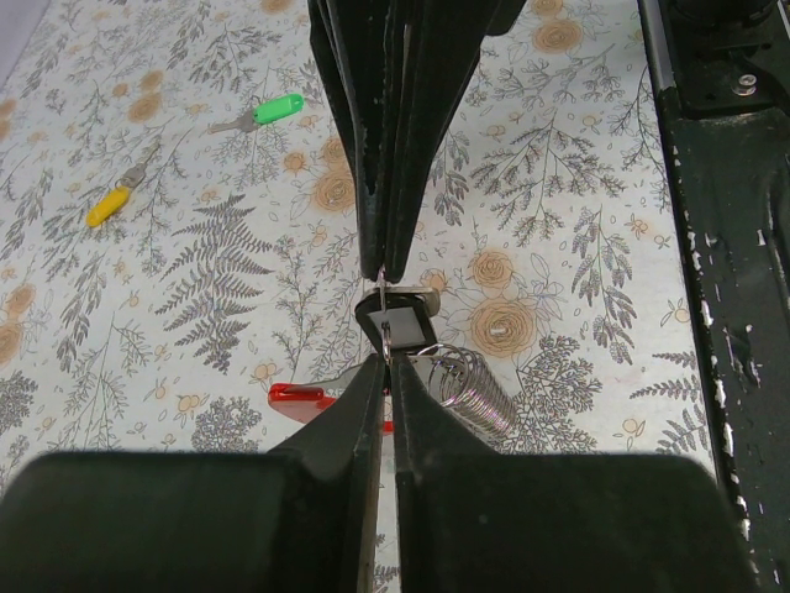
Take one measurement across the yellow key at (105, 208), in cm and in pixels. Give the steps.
True size ≈ 4.9 cm
Edge pixels: (87, 225), (128, 188)
Size in pixels = √((128 - 87)² + (225 - 188)²) = 55 px
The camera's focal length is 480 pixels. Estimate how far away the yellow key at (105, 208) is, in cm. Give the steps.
Distance = focal length × true size / size in pixels = 480 × 4.9 / 55 = 42.8 cm
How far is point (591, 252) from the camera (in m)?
0.305
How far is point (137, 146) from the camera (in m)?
0.464
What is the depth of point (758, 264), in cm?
27.5
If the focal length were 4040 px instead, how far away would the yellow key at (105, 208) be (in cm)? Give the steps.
Distance = focal length × true size / size in pixels = 4040 × 4.9 / 55 = 359.9 cm
